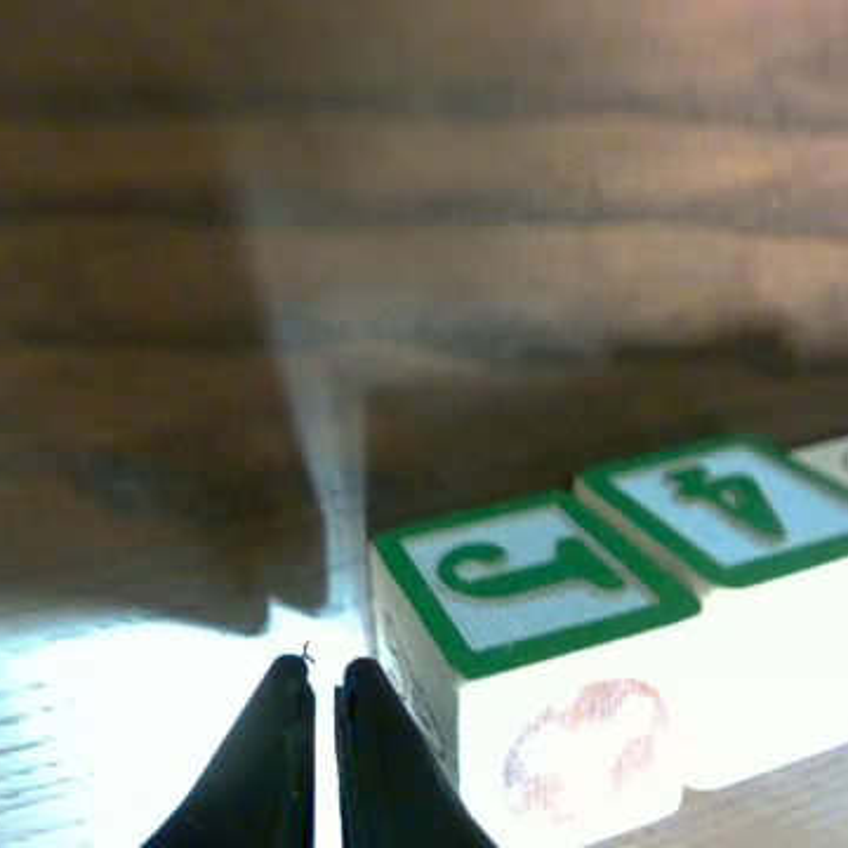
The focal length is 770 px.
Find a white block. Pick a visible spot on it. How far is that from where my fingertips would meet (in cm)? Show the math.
Where the fingertips would meet: at (318, 696), depth ~ 9.5 cm
White block: at (795, 554), depth ~ 8.4 cm
Forward = object depth - fingertip depth = 8.4 - 9.5 = -1.1 cm
Right of the fingertips ~ 5.3 cm
Down from the fingertips ~ -1.9 cm
Distance = sqrt(forward**2 + right**2 + down**2) = sqrt((-1.1)**2 + 5.3**2 + (-1.9)**2) = 5.7 cm
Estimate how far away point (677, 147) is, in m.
0.09
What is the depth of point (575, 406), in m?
0.10
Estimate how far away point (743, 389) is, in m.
0.11
